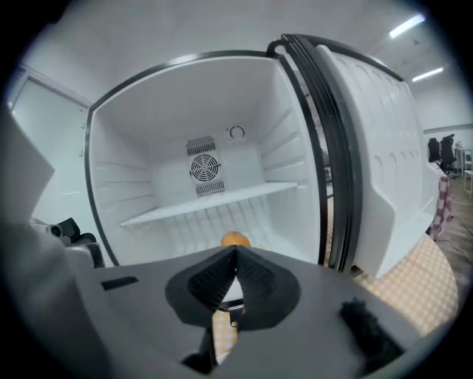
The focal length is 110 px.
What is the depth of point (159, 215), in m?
0.17
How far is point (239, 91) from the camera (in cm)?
19.6
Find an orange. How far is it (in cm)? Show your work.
Position in the image: (234, 239)
Endpoints: (221, 238), (248, 239)
Apparent size = sqrt((248 - 221)^2 + (239 - 238)^2) = 27 px
True size ≈ 6.2 cm
Distance = focal length * true size / apparent size = 110 * 6.2 / 27 = 25.3 cm
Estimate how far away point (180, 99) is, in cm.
17.9
